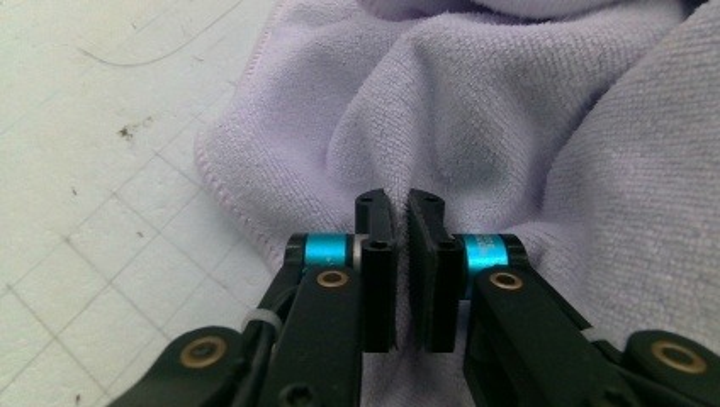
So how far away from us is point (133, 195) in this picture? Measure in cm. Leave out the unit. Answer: 12.6
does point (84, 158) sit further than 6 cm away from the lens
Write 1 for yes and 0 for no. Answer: 1
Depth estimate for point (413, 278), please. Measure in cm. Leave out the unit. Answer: 8.5
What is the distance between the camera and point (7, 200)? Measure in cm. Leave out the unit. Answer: 12.7
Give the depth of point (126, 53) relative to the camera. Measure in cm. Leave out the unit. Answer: 15.5
